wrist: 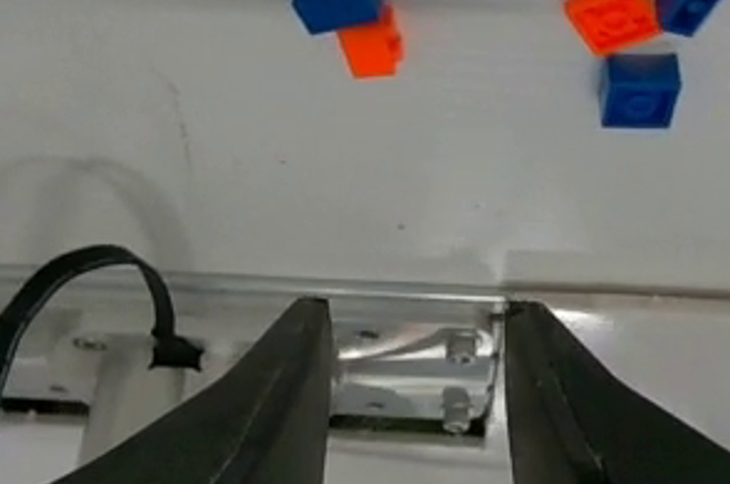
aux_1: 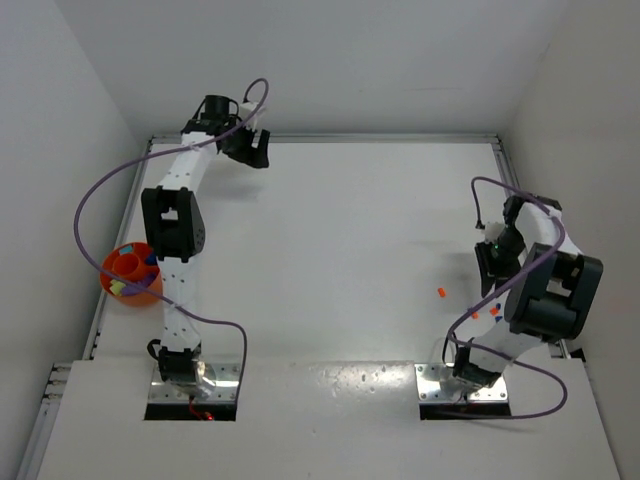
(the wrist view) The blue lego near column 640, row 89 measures 1.7 centimetres across.
